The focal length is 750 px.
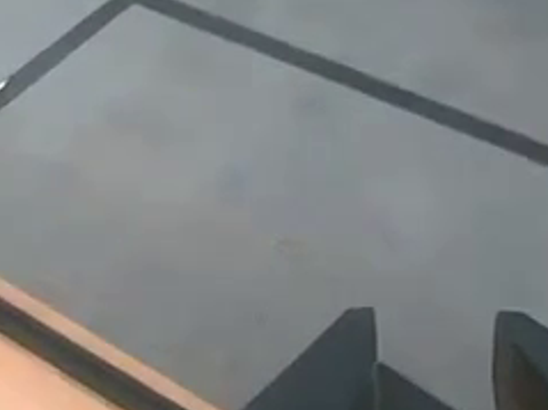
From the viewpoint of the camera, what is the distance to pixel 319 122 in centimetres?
204.9

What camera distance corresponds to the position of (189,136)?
2.042m

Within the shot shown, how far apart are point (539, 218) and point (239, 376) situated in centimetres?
83.2

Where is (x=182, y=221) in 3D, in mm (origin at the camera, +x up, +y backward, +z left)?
(-40, -1854, 216)

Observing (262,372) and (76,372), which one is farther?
(262,372)

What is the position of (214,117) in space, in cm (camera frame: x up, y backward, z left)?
(23.7, -208.3, 15.5)

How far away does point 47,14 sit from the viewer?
2.415 m

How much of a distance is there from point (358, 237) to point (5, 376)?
1255 millimetres

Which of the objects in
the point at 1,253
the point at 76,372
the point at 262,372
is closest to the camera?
the point at 76,372

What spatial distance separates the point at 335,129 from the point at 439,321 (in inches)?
25.41

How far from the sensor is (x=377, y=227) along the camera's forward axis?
1.802 metres

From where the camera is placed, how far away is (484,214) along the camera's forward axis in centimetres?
181.5

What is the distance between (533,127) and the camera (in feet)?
6.556

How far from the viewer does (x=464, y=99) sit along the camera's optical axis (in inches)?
82.13

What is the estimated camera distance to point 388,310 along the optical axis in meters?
1.649

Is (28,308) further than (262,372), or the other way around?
(262,372)

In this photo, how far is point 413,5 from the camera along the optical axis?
237.4 centimetres

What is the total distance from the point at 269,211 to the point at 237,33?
0.720 metres

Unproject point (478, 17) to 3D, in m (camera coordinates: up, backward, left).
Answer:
(0.595, -2.327, -0.649)

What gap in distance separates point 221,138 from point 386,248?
559mm

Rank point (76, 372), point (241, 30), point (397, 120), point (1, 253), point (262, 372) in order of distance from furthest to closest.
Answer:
point (241, 30)
point (397, 120)
point (1, 253)
point (262, 372)
point (76, 372)

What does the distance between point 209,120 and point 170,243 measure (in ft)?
1.400

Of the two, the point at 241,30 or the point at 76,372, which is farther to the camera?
the point at 241,30
